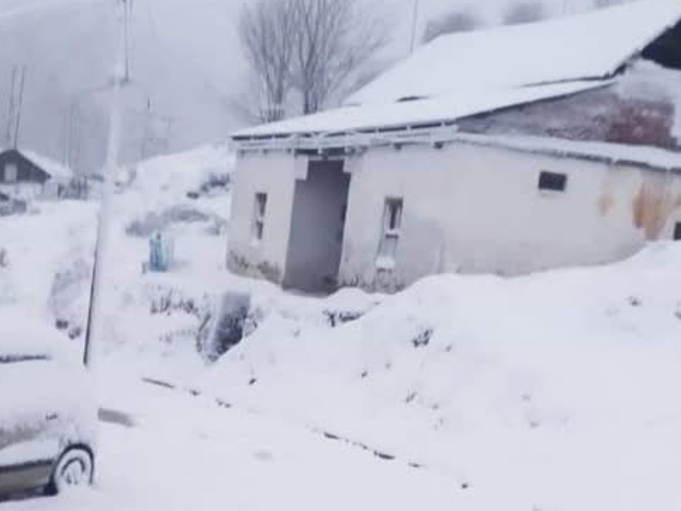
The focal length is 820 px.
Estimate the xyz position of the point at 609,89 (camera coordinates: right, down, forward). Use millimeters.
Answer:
(5747, -3549, 17291)

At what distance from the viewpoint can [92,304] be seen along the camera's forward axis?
49.4 ft

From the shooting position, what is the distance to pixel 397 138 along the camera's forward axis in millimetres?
17525

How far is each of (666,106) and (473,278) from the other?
24.1ft

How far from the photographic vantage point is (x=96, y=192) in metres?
53.7

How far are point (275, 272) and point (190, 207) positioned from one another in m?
16.0

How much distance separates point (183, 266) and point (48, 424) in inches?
752

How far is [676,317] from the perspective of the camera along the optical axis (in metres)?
11.4

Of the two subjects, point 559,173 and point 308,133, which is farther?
point 308,133

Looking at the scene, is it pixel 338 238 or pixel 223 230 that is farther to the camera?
pixel 223 230

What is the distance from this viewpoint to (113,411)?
12074mm

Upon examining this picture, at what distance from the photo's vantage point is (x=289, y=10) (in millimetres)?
42842

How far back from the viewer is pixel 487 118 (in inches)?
640

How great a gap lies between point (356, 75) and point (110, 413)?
1442 inches

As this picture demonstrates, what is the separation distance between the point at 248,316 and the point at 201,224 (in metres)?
17.7

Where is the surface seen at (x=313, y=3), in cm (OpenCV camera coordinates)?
(-134, -1269, 4222)

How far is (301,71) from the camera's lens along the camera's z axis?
43.5 m

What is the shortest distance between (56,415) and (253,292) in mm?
12657

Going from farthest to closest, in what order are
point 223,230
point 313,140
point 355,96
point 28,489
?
1. point 223,230
2. point 355,96
3. point 313,140
4. point 28,489

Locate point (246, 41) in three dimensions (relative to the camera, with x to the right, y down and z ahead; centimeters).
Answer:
(-504, -1163, 4580)

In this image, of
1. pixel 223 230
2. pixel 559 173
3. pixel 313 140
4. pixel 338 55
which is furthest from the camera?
pixel 338 55

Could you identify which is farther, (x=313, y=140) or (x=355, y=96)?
(x=355, y=96)

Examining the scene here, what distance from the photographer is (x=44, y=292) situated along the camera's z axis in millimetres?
29134
